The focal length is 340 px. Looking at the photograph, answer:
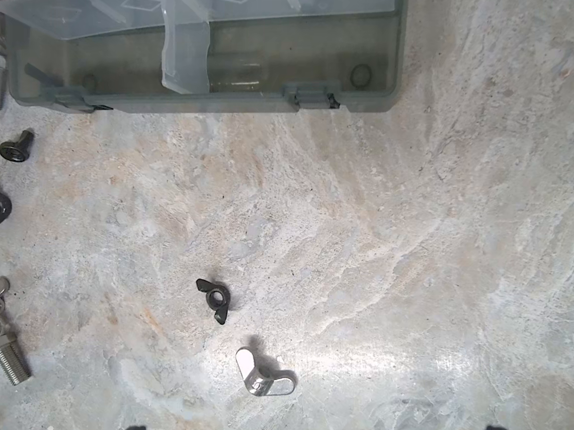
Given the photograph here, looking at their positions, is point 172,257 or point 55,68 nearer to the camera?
point 172,257

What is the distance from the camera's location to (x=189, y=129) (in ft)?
0.990

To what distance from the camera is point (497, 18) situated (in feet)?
0.746

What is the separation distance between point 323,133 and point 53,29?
23.6cm

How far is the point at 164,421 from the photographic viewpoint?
31.6 cm

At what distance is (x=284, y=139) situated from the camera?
10.84 inches

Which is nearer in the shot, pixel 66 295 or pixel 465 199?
pixel 465 199

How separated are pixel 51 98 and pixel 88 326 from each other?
195 mm

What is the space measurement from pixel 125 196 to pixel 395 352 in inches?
10.53

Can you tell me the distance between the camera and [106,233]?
0.331m

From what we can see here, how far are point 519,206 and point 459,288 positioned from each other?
66mm

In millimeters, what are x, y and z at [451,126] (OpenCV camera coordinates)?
(116, -57, 236)

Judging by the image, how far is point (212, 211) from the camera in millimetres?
296

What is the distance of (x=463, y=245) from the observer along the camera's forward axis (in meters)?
0.233

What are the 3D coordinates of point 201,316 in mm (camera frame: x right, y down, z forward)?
(-75, 86, 301)

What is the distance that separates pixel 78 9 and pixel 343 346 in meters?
0.312

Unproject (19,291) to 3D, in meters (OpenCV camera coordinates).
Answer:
(-0.275, 0.075, 0.367)

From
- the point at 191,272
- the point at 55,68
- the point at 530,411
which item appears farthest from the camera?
the point at 55,68

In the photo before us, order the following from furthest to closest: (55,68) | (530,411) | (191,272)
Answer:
(55,68)
(191,272)
(530,411)

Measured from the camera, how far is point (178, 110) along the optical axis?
297mm

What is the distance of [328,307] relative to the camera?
265 millimetres

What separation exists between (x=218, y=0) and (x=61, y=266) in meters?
0.272

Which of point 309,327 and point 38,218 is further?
point 38,218
